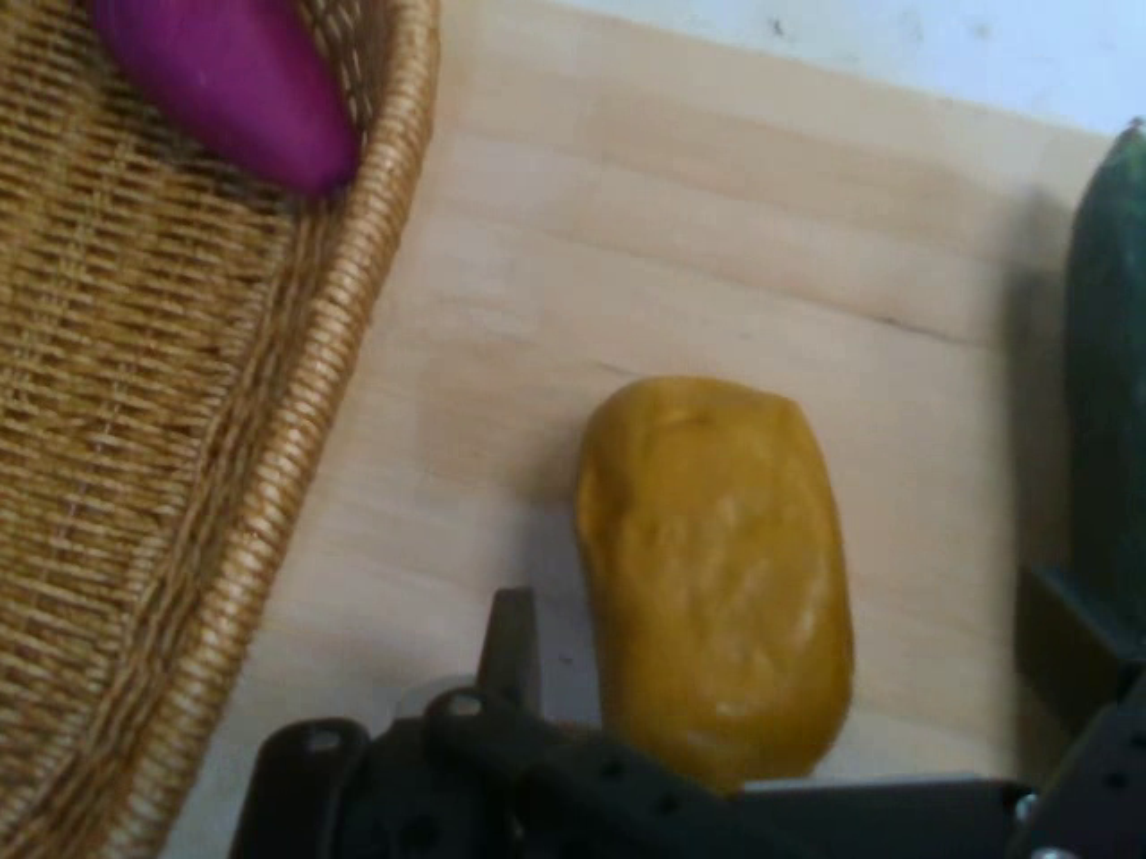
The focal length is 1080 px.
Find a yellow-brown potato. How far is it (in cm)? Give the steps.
Pixel: (706, 505)
Edge pixels: (592, 598), (844, 563)
Span in pixels = sqrt((844 - 592)^2 + (598 - 563)^2) = 254 px
True span: about 5.1 cm
Depth = focal length * true span / span in pixels = 1080 * 5.1 / 254 = 21.7 cm
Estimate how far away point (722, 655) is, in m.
0.21
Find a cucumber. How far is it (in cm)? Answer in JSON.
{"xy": [1103, 330], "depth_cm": 25.0}
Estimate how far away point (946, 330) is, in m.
0.28
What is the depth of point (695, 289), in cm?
28.1
